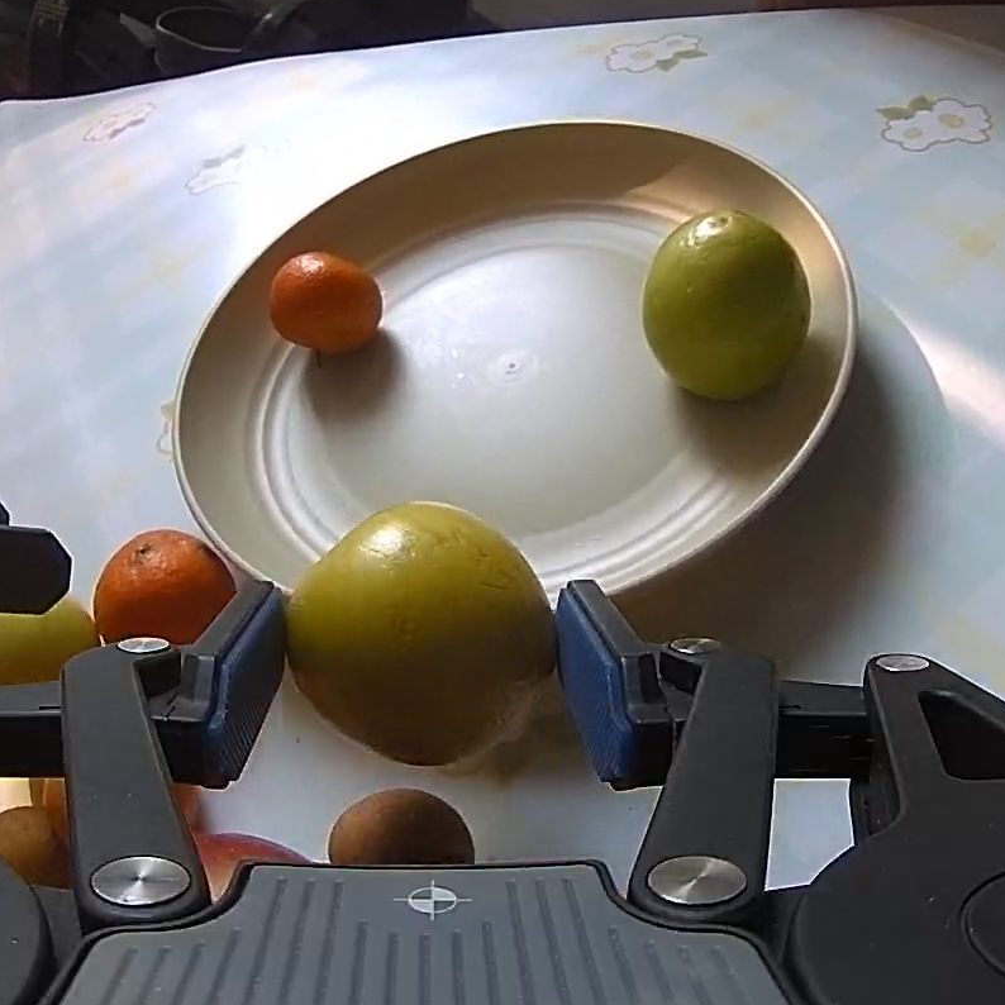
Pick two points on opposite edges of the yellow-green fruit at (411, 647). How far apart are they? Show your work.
Real span ≈ 3.6 cm
Edges: (329, 720), (520, 553)
Apparent span = √((520 − 329)² + (720 − 553)²) = 254 px
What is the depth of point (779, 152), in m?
0.314
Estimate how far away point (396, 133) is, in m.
0.410
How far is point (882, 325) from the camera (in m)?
0.242
